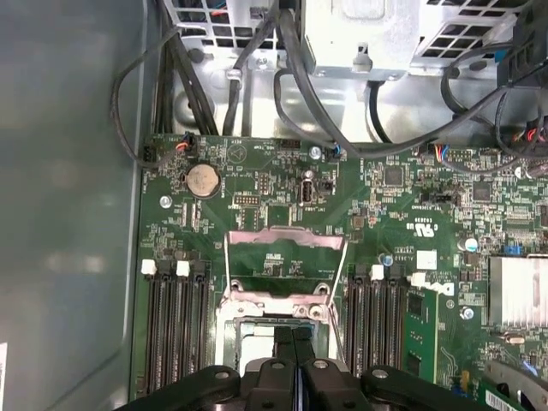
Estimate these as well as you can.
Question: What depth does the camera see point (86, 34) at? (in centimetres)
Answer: around 15.0 centimetres

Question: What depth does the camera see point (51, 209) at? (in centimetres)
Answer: around 12.9 centimetres

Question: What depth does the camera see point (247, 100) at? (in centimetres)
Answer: around 23.7 centimetres

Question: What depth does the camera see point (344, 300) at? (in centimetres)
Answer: around 21.4 centimetres

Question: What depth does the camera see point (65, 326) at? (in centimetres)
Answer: around 14.5 centimetres

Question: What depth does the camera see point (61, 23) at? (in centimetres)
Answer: around 13.0 centimetres

